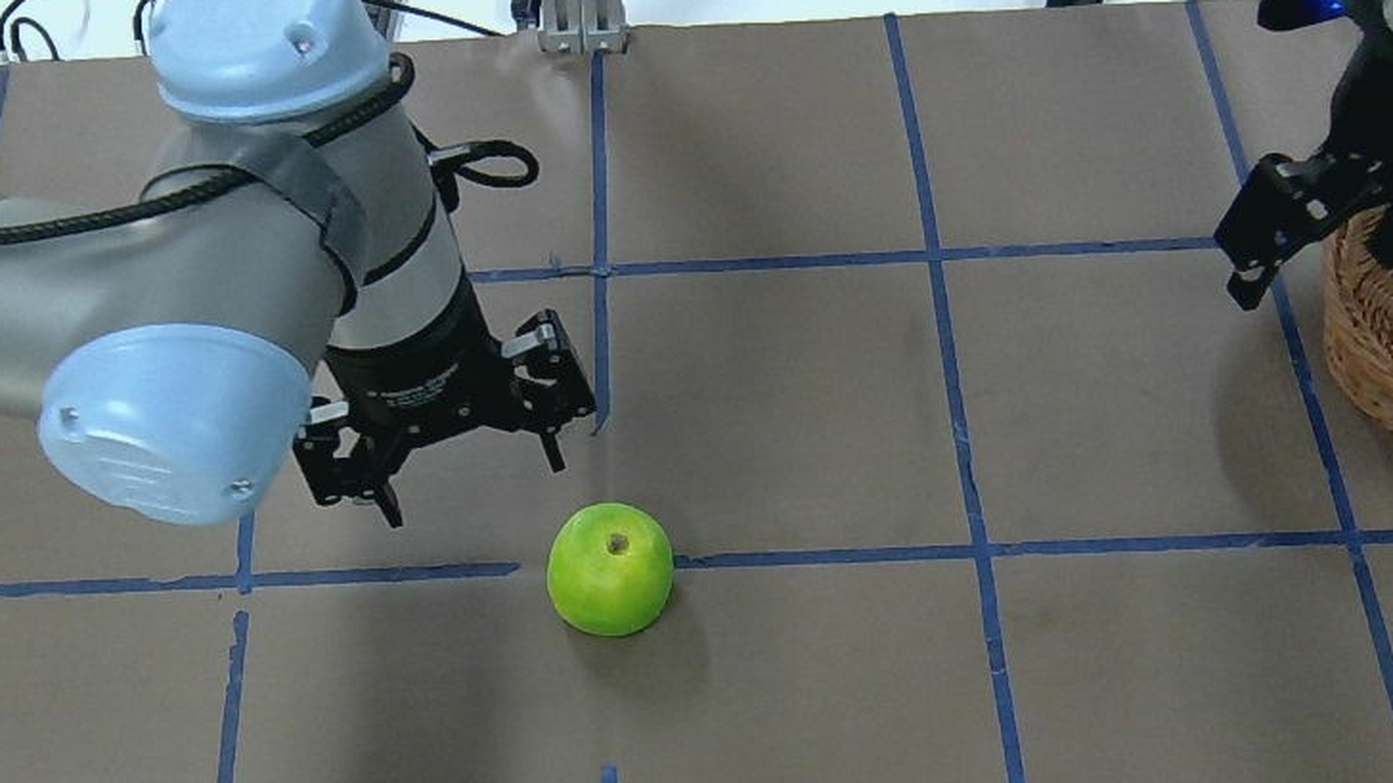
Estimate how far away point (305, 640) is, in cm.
87.4
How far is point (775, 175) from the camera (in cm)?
100.7
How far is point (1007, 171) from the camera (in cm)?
99.6
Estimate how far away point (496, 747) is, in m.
0.837
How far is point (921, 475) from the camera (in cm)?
90.1
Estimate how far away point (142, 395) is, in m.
0.404
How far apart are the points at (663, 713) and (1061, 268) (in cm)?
44.2
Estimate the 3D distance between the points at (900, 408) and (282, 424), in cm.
58.5
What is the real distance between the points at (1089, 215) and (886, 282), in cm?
16.5
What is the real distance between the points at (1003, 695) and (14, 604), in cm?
65.0
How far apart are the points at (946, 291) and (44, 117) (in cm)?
72.5
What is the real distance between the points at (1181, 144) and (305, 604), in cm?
72.6
